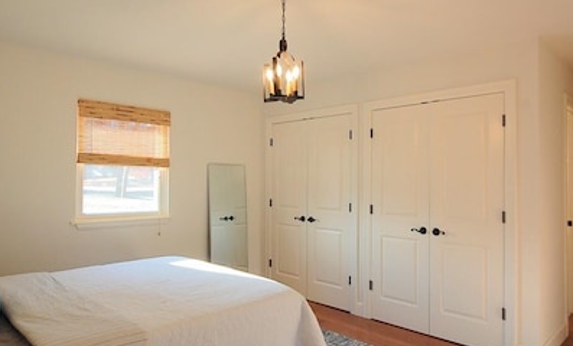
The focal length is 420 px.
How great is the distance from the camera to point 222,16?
9.14ft

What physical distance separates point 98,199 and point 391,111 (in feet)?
9.07

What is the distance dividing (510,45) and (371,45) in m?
1.02

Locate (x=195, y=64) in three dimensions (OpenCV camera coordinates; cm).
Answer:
(-81, -96, 383)

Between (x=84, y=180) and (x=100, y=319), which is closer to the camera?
(x=100, y=319)

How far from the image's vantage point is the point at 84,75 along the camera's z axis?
3.66 meters

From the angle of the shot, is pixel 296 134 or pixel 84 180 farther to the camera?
pixel 296 134

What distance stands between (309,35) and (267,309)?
1.97 meters

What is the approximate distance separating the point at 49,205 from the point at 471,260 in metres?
3.45

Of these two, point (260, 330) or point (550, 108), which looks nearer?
point (260, 330)

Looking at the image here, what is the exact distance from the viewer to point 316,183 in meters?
4.45

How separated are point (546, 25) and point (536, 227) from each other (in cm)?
138

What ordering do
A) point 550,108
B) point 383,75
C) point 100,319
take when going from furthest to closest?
point 383,75, point 550,108, point 100,319

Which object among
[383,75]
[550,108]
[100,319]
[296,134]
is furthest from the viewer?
[296,134]

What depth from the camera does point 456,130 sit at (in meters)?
3.44

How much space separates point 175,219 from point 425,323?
2.57m

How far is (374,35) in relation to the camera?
3099mm

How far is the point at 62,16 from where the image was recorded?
9.14 ft

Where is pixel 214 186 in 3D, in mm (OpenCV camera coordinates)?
(-776, 159, 4499)

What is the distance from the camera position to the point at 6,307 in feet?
6.53

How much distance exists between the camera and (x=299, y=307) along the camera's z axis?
2.39m

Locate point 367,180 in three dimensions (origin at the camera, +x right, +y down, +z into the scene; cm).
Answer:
(77, 9, 400)

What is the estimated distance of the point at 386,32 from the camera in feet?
9.96
